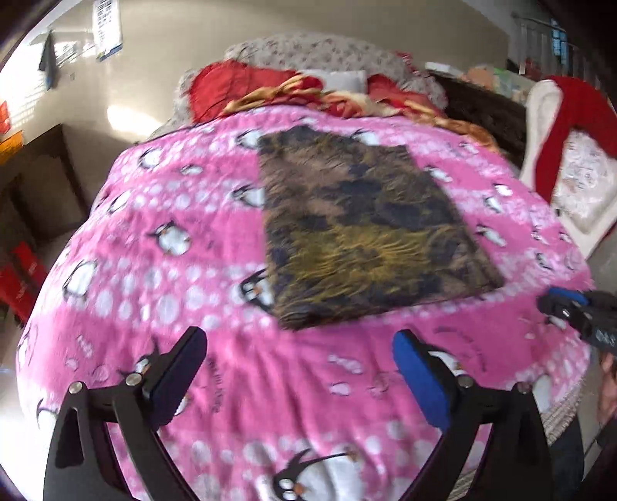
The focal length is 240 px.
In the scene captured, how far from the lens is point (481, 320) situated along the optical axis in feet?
0.496

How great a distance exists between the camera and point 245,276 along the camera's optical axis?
0.184 metres

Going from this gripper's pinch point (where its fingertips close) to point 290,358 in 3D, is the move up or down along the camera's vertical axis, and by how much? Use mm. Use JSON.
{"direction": "down", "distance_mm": 25}

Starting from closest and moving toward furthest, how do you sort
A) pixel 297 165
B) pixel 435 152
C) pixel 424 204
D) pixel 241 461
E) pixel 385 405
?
pixel 241 461 < pixel 385 405 < pixel 424 204 < pixel 297 165 < pixel 435 152

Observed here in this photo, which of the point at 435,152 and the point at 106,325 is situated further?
the point at 435,152

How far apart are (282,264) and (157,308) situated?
0.331ft

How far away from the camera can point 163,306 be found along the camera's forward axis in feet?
0.510

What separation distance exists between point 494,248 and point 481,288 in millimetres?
100

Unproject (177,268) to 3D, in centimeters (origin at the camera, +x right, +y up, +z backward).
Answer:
(-10.1, -0.3, -18.1)

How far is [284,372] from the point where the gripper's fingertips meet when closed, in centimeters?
3.3

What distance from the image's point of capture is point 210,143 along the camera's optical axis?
0.322 metres

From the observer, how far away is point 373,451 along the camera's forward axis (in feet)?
0.319

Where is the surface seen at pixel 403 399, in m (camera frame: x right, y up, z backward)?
(0.065, -0.084, -0.119)

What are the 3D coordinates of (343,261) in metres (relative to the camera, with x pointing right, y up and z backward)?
(0.032, 0.002, -0.169)

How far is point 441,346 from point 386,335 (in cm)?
4.4

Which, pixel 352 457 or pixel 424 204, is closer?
pixel 352 457

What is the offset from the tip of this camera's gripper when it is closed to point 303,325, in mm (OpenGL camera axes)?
(3, -5, -19)

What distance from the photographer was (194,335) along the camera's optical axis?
95mm

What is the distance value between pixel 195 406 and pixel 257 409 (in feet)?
0.124

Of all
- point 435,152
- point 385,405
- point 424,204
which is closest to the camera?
point 385,405

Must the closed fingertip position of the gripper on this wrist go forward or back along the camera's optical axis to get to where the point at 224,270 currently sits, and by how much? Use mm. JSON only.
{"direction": "forward", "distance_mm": 55}

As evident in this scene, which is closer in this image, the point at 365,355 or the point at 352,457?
the point at 352,457

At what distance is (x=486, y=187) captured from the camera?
12.04 inches

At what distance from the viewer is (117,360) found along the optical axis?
0.116m

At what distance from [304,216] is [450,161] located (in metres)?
0.316

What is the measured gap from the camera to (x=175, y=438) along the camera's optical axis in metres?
0.095

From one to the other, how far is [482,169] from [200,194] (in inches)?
20.56
